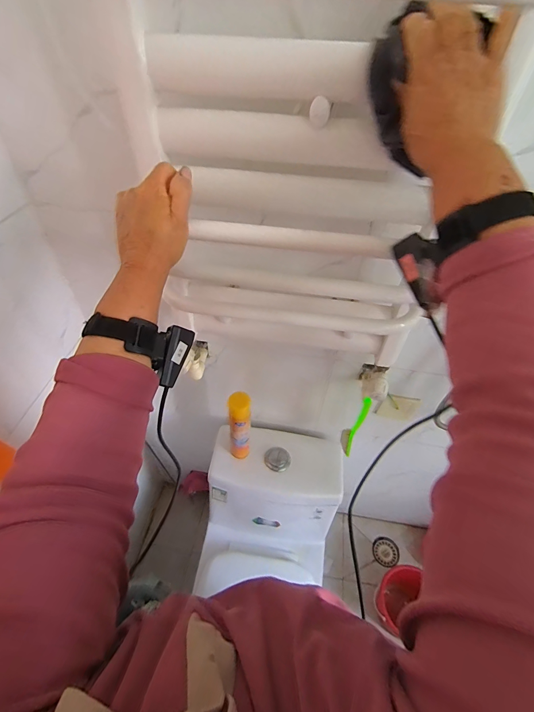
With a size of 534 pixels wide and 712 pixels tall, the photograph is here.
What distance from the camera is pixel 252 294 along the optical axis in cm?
57.3

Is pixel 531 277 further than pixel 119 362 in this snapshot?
No

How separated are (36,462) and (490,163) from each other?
0.42m

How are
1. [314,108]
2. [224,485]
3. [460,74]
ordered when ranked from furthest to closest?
[224,485] → [314,108] → [460,74]

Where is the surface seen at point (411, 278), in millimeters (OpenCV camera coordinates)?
(135, -72, 319)

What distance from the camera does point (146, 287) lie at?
348mm

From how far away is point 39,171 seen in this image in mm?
537

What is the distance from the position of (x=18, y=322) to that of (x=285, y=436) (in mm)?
683

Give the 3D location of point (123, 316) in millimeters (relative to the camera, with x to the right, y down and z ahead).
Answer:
(-139, -39, 332)

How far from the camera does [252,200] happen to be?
0.49 meters

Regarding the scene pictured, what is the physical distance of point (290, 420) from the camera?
0.96 metres

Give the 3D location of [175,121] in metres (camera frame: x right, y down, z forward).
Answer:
(-0.113, -0.289, 0.420)

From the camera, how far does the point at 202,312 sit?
52.0cm

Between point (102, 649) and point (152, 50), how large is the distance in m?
0.52

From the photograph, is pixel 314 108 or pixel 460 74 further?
pixel 314 108

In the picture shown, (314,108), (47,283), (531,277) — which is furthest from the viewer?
(47,283)

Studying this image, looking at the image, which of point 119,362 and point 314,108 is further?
point 314,108

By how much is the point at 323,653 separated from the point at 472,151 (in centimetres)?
37.5

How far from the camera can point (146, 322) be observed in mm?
340

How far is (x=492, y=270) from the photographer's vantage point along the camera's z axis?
0.783 feet

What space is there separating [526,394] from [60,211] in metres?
0.70

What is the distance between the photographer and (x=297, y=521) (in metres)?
0.94

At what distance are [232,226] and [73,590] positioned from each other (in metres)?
0.34
